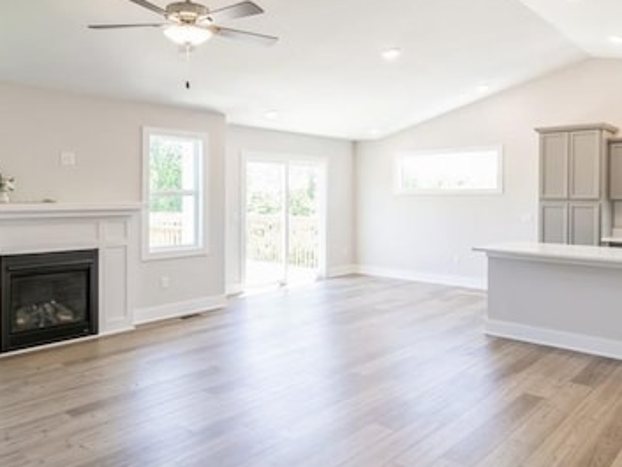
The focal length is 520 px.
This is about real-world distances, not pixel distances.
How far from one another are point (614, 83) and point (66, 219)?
6.65 m

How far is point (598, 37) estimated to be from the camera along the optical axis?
5440 millimetres

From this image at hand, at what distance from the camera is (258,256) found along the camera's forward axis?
8.08 m

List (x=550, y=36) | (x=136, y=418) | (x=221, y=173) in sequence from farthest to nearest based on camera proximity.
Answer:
(x=221, y=173) > (x=550, y=36) > (x=136, y=418)

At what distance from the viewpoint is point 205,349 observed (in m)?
4.86

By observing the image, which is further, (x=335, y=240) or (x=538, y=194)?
(x=335, y=240)

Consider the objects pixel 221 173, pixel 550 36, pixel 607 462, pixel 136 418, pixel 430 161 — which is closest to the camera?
pixel 607 462

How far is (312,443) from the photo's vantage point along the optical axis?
3012mm

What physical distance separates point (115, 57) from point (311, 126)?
3780 mm

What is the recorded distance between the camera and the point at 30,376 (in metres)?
4.15

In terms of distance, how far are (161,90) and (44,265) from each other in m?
2.12

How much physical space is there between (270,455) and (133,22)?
3239 mm

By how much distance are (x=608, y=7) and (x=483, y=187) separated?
3787 mm

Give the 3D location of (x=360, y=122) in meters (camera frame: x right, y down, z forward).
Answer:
(0.77, -1.74, 8.05)

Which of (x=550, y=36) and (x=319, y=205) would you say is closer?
(x=550, y=36)

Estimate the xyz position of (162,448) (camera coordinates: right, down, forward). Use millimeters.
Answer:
(-817, 1184, 2967)

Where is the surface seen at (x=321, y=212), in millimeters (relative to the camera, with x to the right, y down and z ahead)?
(188, -379, 8959)

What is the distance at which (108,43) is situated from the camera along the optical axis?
4.35 metres

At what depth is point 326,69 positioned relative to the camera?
18.5ft

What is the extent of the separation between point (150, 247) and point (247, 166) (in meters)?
2.20

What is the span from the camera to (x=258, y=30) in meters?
4.46

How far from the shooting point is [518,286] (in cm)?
509

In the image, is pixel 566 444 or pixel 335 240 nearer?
pixel 566 444
